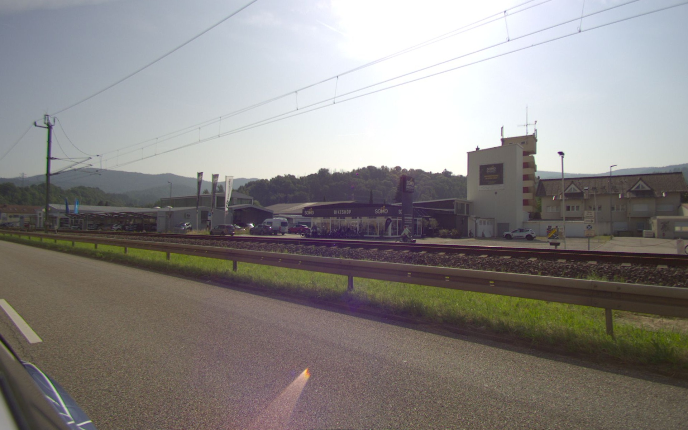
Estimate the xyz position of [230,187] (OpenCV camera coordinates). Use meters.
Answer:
(-16.76, -3.89, 55.47)

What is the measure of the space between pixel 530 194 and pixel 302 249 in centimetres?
7800

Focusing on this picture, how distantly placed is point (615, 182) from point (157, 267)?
84027 mm

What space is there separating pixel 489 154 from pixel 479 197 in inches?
283

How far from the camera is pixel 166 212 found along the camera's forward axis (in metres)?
66.5

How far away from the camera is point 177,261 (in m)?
12.0

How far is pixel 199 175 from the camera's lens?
52.2m

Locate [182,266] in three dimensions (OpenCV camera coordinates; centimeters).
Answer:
(-465, 152, 1064)

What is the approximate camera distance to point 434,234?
46478 mm

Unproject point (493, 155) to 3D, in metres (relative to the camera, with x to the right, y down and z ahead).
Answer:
(25.63, -9.38, 59.02)

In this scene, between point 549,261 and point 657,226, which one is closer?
point 549,261

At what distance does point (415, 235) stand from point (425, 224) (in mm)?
18924

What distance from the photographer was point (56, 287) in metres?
8.26

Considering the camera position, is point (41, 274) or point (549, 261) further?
point (41, 274)

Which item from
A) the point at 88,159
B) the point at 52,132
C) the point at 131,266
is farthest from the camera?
the point at 88,159

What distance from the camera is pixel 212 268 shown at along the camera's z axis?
10119mm

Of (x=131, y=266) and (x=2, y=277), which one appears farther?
(x=131, y=266)

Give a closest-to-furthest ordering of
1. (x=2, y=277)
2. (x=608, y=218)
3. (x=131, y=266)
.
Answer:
(x=2, y=277) < (x=131, y=266) < (x=608, y=218)

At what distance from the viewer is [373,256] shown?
11531mm

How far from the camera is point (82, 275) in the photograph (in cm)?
1007

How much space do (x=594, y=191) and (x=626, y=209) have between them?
5.85 m

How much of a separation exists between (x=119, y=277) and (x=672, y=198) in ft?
274

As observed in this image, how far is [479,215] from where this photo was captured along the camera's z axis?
60228 millimetres
